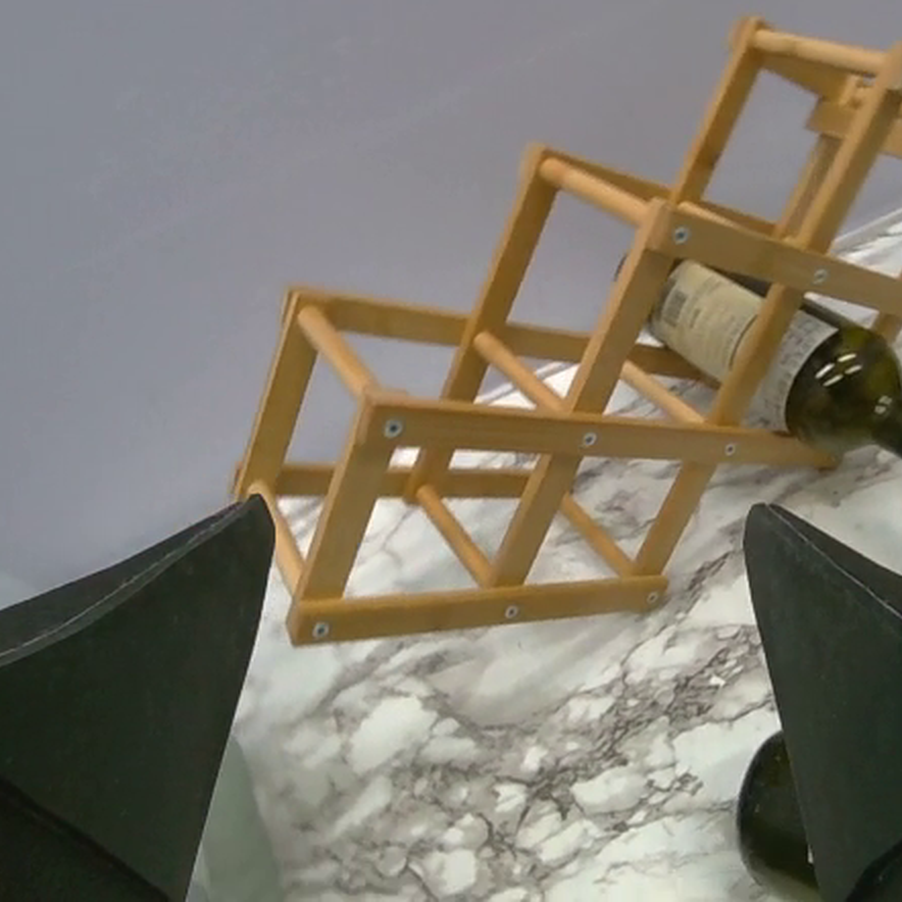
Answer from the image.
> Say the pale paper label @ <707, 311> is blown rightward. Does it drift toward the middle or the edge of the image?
The edge.
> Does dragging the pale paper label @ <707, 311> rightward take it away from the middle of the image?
Yes.
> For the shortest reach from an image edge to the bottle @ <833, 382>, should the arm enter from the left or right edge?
Right.
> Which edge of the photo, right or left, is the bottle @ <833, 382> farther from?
Left.
